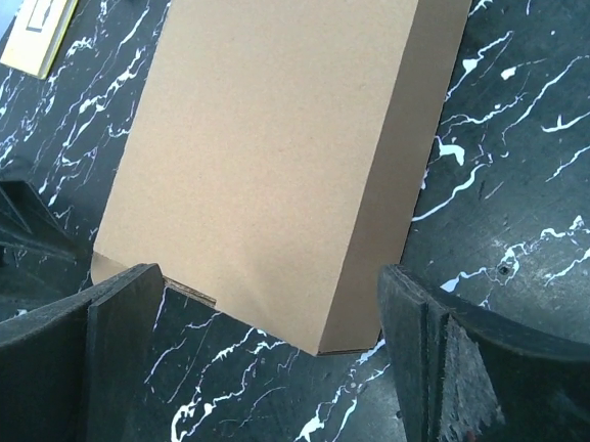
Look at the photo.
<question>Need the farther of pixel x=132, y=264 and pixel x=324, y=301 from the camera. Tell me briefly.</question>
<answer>From the camera's viewpoint, the farther of pixel x=132, y=264 and pixel x=324, y=301 is pixel x=132, y=264.</answer>
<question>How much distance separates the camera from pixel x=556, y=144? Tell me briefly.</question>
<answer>The range from the camera to pixel x=556, y=144 is 7 in.</answer>
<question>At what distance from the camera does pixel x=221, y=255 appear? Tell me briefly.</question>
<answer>Seen from the camera, pixel x=221, y=255 lies at a depth of 8 in.</answer>
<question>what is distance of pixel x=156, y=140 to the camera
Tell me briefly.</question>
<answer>Pixel x=156, y=140 has a depth from the camera of 10 in.</answer>
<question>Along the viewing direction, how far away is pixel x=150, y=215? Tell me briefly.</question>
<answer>Relative to the camera, pixel x=150, y=215 sits at a depth of 9 in.</answer>
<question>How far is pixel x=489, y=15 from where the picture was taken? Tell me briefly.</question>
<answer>The camera is separated from pixel x=489, y=15 by 9 in.</answer>
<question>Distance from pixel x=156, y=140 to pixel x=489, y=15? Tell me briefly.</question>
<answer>Pixel x=489, y=15 and pixel x=156, y=140 are 8 in apart.</answer>
